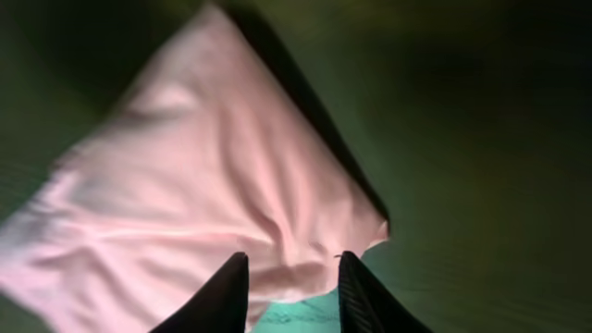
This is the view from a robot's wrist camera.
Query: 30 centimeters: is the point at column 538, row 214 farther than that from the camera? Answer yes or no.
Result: no
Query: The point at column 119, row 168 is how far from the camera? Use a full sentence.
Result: Judging by eye, the point at column 119, row 168 is 17.4 centimeters from the camera.
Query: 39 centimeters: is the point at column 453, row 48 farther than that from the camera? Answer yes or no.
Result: no
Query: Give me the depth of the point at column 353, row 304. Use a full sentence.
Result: In camera coordinates, the point at column 353, row 304 has a depth of 7.4 centimeters.
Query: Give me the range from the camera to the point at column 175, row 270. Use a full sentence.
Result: The z-distance from the camera to the point at column 175, row 270 is 18.5 centimeters.
